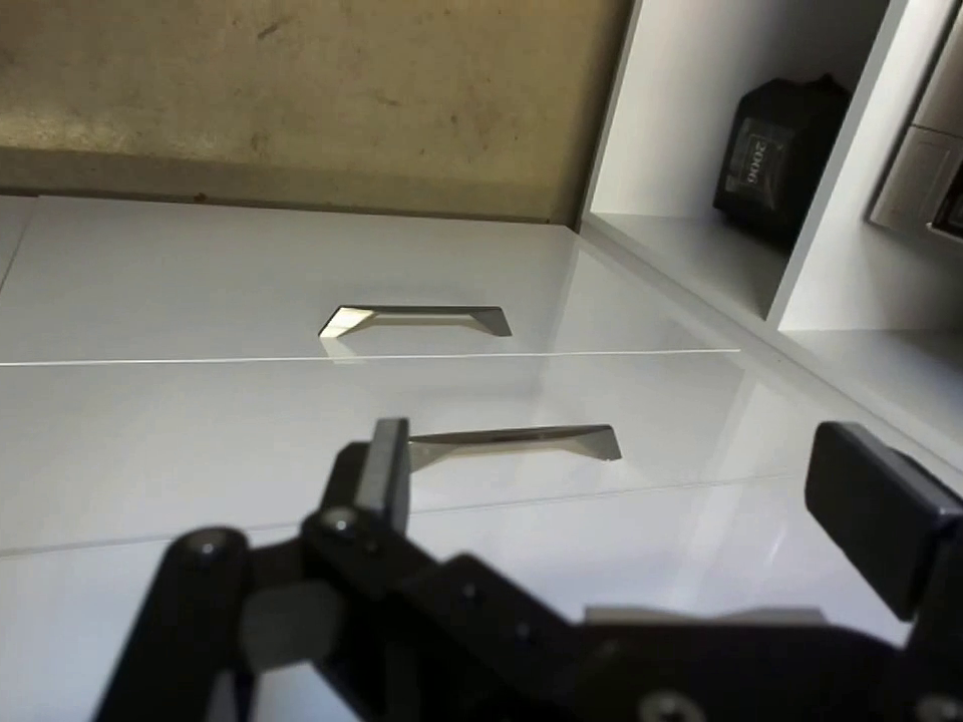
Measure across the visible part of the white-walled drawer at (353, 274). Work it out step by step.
True size ≈ 63.7 cm
Endpoints: (7, 280), (616, 270)
Size in pixels = √((616 − 7)² + (280 − 270)²) = 609 px
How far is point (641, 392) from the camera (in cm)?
60.6
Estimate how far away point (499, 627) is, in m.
0.086
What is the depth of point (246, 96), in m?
0.951
